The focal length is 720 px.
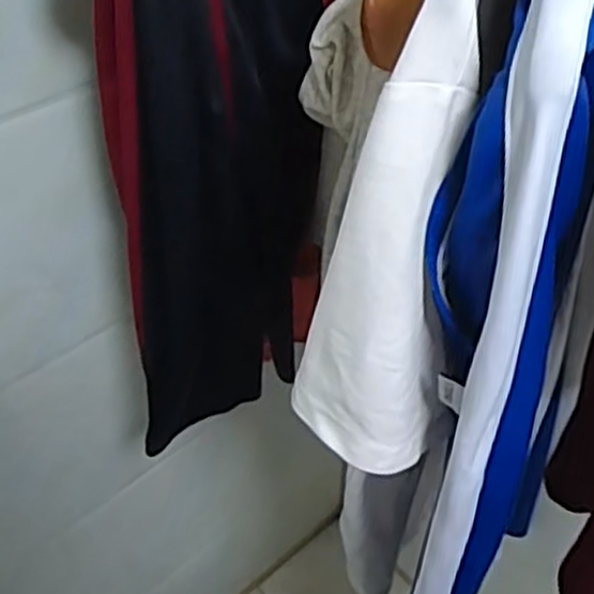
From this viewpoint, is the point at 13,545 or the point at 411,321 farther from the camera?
the point at 13,545

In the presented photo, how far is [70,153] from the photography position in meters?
0.650

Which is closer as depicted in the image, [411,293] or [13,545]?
[411,293]

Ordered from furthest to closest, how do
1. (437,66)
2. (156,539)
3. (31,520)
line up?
(156,539) → (31,520) → (437,66)

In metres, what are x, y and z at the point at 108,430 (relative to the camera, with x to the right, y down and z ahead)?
(-0.238, 0.162, 0.911)

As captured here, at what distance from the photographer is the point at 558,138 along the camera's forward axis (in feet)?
0.901

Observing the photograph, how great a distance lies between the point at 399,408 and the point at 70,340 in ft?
1.578

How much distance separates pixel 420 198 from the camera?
32.7 cm

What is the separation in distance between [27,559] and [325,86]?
0.732 meters

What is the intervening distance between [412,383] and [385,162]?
0.444ft

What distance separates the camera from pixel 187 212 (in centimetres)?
55.9

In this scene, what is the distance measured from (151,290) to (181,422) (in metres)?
0.166

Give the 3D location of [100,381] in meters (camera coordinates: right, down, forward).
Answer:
(-0.237, 0.097, 0.856)

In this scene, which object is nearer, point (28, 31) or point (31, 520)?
point (28, 31)

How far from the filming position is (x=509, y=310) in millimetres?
331

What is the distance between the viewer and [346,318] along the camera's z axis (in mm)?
379

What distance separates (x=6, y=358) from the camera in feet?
2.367

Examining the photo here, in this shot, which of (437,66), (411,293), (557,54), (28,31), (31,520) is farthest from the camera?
(31,520)

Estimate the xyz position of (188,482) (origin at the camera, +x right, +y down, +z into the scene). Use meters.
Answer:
(-0.163, 0.261, 1.089)

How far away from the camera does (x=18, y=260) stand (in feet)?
2.231

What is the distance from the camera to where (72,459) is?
2.907 ft

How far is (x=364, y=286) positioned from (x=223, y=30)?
0.261 metres

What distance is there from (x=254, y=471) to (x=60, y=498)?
370 millimetres
